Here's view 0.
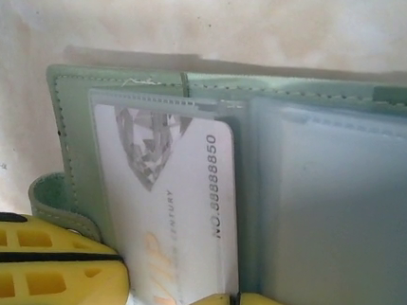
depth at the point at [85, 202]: 13.4 cm
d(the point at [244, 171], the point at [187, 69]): 3.1 cm
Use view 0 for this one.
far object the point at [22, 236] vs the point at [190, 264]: the point at [22, 236]
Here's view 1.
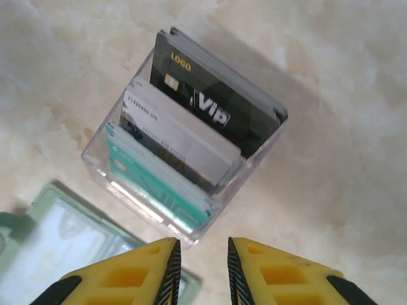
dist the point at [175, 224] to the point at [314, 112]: 15.7 cm
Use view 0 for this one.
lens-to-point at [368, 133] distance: 6.2 cm
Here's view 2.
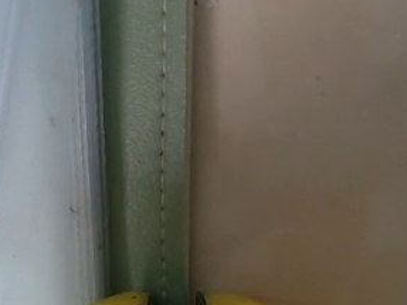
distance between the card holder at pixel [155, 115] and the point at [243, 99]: 1.4 cm
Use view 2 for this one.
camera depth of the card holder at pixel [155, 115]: 8.5 cm
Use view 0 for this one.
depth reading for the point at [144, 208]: 11.0 cm
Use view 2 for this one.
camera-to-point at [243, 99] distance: 8.4 cm
